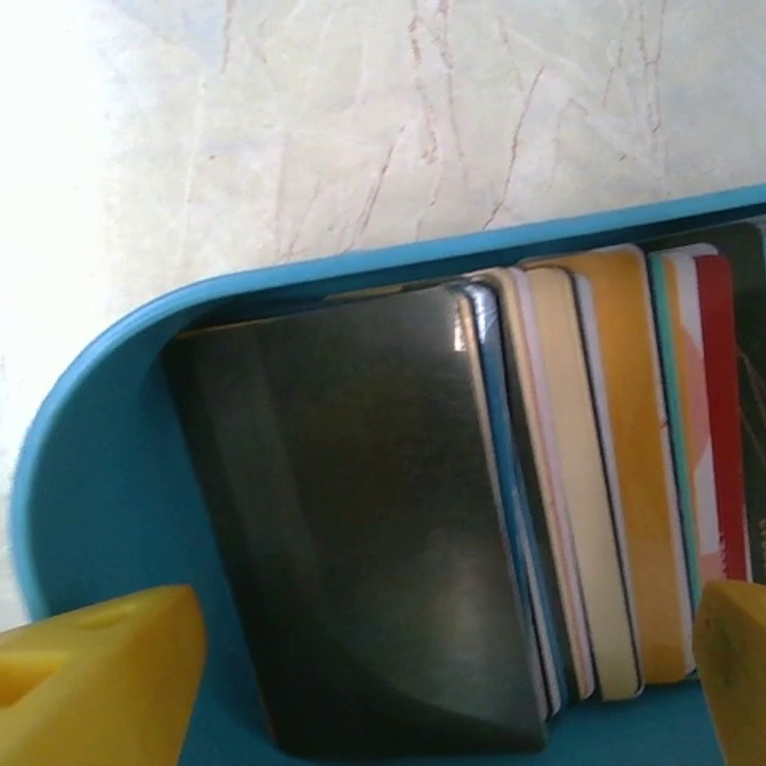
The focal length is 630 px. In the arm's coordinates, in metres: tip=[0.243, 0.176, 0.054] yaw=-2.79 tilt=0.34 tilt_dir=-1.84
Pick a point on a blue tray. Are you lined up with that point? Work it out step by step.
Blue tray: pixel (107, 514)
Spot straight below the gripper: (429, 569)
Gap right in the picture ≈ -0.051 m
Gap up in the picture ≈ 0.014 m
Picture right, in the arm's axes = (cos(yaw), sin(yaw)) = (cos(-2.79), sin(-2.79)) = (-0.939, -0.344)
Picture up, in the arm's axes = (-sin(yaw), cos(yaw)) = (0.344, -0.939)
Move = gap right × picture right + gap up × picture up = -0.051 × (-0.939, -0.344) + 0.014 × (0.344, -0.939) = (0.053, 0.004) m
Target = tip + move = (0.243, 0.176) + (0.053, 0.004) = (0.296, 0.180) m
Length of the move = √(0.053² + 0.004²) = 0.053 m
Lined up (within 0.02 m)? 0.053 ≥ 0.02, so no
